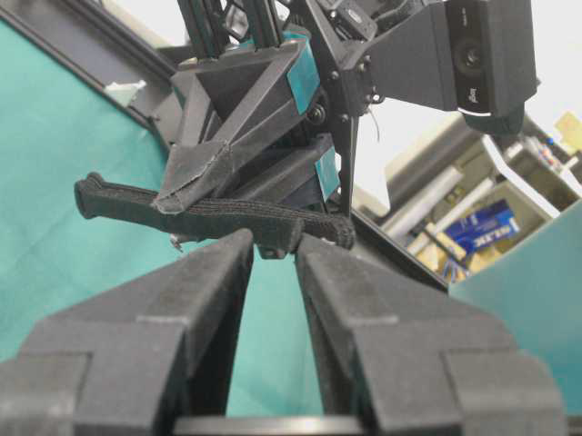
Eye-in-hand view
Q1. Which is nearer to the camera, would you say: point (495, 209) or the strap at (217, 215)?
A1. The strap at (217, 215).

Q2. In this image, which is closer: point (168, 129) or point (110, 347)?
A2. Point (110, 347).

Q3. What's the straight distance from point (564, 90) over to the strap at (217, 215)? Spell it out.
A3. Three hundred twenty-five centimetres.

Q4. How much farther from the camera is point (564, 90) than point (77, 151)? Spell it out.
A4. Two hundred forty-six centimetres.

Q5. Could you tell me how far apart point (77, 151) and point (168, 129) really are? Spell it out.
A5. Fourteen centimetres.

Q6. What distance separates point (405, 355) from point (495, 209)? Spell it out.
A6. Two hundred ninety-four centimetres.

